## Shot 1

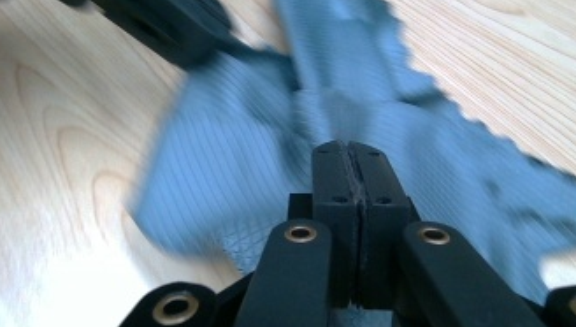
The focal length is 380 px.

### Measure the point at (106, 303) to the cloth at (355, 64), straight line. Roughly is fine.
135 millimeters

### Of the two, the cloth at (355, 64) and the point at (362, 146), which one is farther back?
The cloth at (355, 64) sits farther back.

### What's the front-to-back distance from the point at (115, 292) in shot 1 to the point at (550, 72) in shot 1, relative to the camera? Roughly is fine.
The point at (550, 72) in shot 1 is farther by 49 millimeters.

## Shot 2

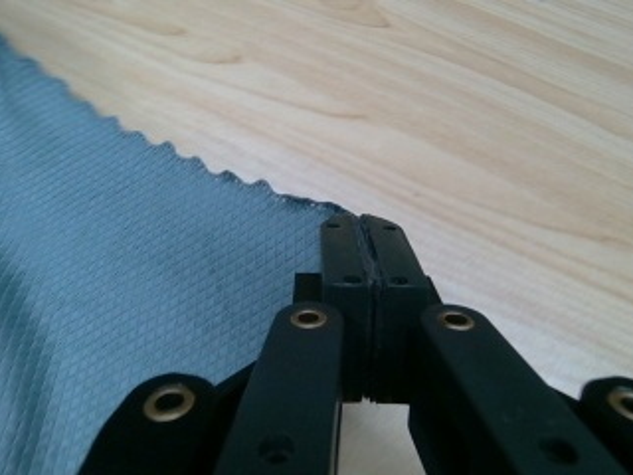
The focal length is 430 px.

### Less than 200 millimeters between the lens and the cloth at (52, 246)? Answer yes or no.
Yes

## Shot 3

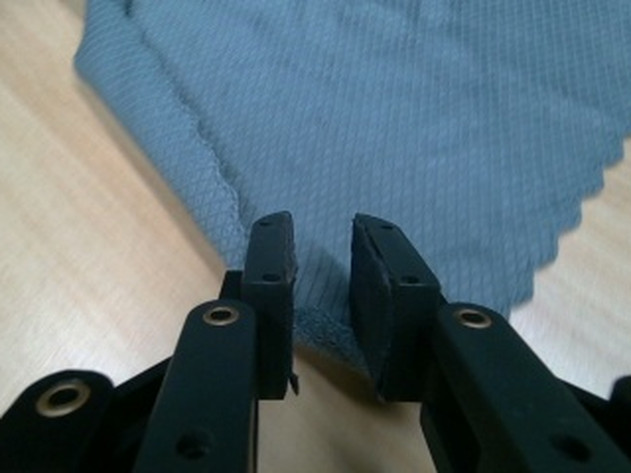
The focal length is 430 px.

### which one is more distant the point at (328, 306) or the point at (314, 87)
It's the point at (314, 87).

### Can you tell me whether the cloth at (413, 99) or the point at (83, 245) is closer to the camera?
The point at (83, 245) is in front.

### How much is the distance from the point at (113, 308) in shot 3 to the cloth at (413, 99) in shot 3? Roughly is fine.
Just about 112 millimeters.

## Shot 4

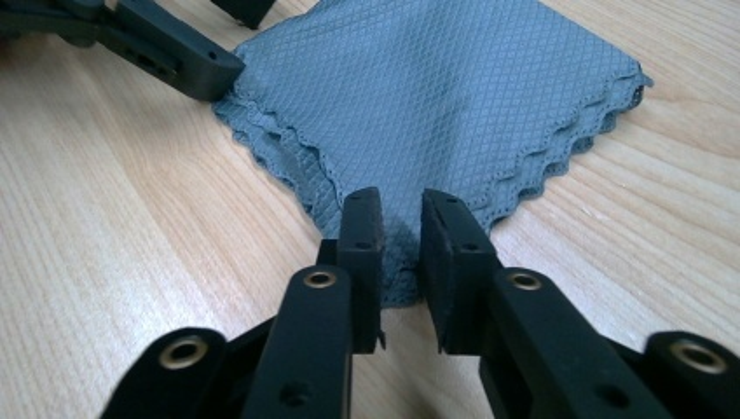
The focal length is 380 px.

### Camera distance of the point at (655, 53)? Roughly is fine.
The camera is 151 millimeters from the point at (655, 53).

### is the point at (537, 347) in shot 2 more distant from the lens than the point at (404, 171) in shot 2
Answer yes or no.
No

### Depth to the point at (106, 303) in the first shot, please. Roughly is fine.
I'd say 134 millimeters.

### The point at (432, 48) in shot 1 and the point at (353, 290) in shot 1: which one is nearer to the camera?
the point at (353, 290) in shot 1

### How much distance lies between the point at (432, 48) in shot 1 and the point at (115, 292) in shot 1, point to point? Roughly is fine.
Straight line: 180 millimeters.

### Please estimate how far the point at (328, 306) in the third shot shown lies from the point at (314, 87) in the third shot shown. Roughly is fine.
Close to 81 millimeters.

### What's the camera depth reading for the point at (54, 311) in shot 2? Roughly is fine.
It's roughly 120 millimeters from the lens.

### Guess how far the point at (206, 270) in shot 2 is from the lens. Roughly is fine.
Around 125 millimeters.

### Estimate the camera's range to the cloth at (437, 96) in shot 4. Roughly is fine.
Somewhere near 125 millimeters.

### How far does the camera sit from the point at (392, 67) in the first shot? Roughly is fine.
Depth: 172 millimeters.

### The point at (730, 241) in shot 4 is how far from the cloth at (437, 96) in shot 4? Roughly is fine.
Estimated: 97 millimeters.

